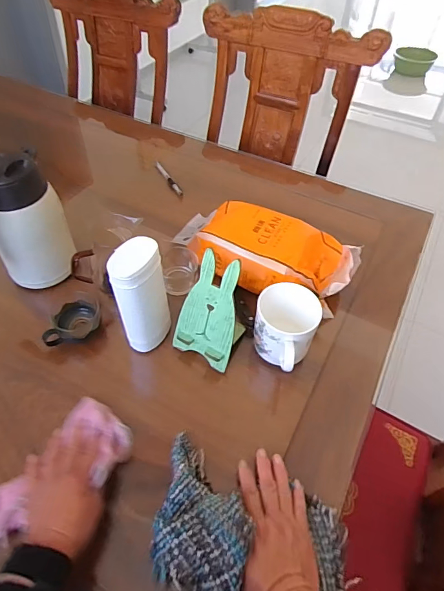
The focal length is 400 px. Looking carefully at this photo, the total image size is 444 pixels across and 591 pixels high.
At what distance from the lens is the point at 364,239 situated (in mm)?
842

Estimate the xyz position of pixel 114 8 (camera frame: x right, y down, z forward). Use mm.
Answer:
(-343, -919, 1157)

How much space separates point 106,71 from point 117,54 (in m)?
0.073

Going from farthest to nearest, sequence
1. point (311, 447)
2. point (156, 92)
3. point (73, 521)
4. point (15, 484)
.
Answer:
1. point (156, 92)
2. point (311, 447)
3. point (15, 484)
4. point (73, 521)

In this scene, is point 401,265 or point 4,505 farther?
point 401,265

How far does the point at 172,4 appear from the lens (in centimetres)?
108.9

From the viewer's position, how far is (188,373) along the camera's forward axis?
26.26 inches

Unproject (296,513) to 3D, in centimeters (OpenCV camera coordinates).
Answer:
(8.3, 25.0, 51.6)

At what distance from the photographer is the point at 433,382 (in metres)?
1.628

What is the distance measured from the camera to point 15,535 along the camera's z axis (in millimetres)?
501

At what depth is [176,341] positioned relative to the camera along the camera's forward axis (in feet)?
2.115

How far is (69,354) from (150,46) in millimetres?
1067

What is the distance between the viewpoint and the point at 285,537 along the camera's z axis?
486 mm

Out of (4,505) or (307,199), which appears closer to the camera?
(4,505)

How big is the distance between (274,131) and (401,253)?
0.608 m

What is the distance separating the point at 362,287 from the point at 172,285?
34.9cm

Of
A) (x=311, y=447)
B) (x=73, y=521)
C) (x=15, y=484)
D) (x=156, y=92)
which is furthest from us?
(x=156, y=92)

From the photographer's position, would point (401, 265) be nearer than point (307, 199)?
Yes

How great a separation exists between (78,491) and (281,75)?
1.100 meters

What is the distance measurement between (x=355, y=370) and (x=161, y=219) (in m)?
0.477

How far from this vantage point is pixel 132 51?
49.37 inches

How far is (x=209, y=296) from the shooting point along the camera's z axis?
58.8cm

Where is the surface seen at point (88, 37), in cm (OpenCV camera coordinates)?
(-47.1, -91.2, 128.6)
